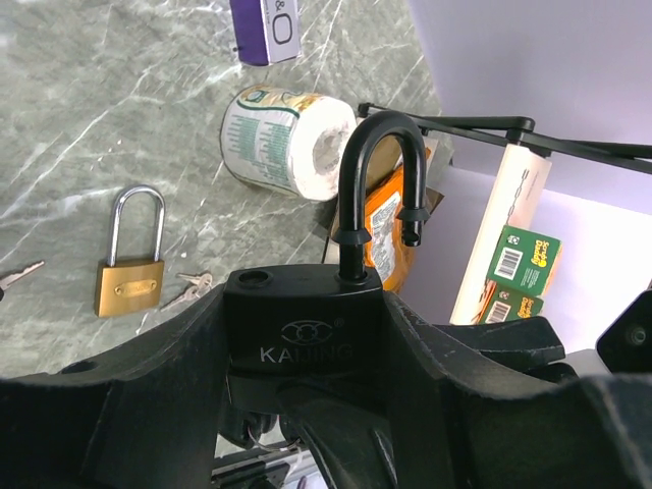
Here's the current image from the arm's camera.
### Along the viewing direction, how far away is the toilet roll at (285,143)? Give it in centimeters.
34.2 centimeters

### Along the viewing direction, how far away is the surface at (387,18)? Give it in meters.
0.545 meters

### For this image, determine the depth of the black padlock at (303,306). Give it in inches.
4.9 inches

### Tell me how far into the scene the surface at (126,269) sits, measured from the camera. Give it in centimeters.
33.6 centimeters

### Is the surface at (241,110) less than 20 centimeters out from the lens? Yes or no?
no

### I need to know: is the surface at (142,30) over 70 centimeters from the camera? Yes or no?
no

